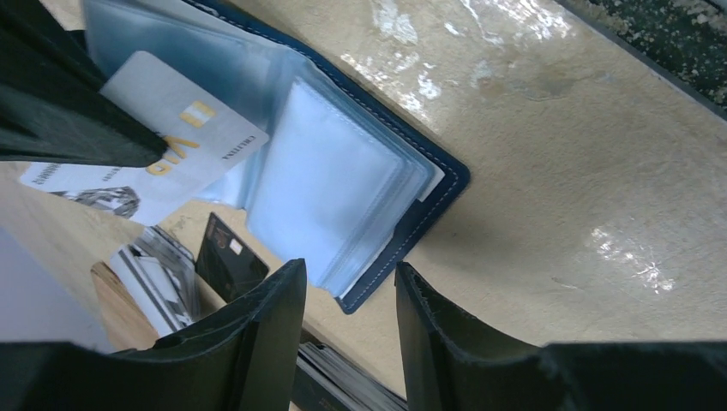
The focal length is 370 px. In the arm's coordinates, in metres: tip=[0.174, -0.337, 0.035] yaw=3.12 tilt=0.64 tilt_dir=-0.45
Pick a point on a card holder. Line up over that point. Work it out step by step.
Card holder: pixel (349, 184)
Spot straight below the gripper: (368, 250)
Gap right in the image ≈ -0.009 m
Gap up in the image ≈ 0.030 m
Image right, in the arm's axes = (cos(yaw), sin(yaw)) = (cos(3.12), sin(3.12)) = (-1.000, 0.022)
Image up, in the arm's axes = (-sin(yaw), cos(yaw)) = (-0.022, -1.000)
Move = gap right * image right + gap up * image up = -0.009 * (-1.000, 0.022) + 0.030 * (-0.022, -1.000) = (0.008, -0.030) m
Target = tip + move = (0.174, -0.337) + (0.008, -0.030) = (0.182, -0.367) m
Length of the move = sqrt(0.008^2 + (-0.030)^2) = 0.031 m
Lined up before moving (within 0.02 m)? 0.031 >= 0.02, so no
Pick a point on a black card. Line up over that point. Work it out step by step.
Black card: pixel (233, 270)
Spot straight below the gripper: (368, 250)
Gap right in the image ≈ -0.114 m
Gap up in the image ≈ -0.077 m
Image right, in the arm's axes = (cos(yaw), sin(yaw)) = (cos(3.12), sin(3.12)) = (-1.000, 0.022)
Image up, in the arm's axes = (-sin(yaw), cos(yaw)) = (-0.022, -1.000)
Move = gap right * image right + gap up * image up = -0.114 * (-1.000, 0.022) + (-0.077) * (-0.022, -1.000) = (0.116, 0.074) m
Target = tip + move = (0.174, -0.337) + (0.116, 0.074) = (0.290, -0.263) m
Length of the move = sqrt(0.116^2 + 0.074^2) = 0.138 m
Lined up before moving (within 0.02 m)? 0.138 >= 0.02, so no
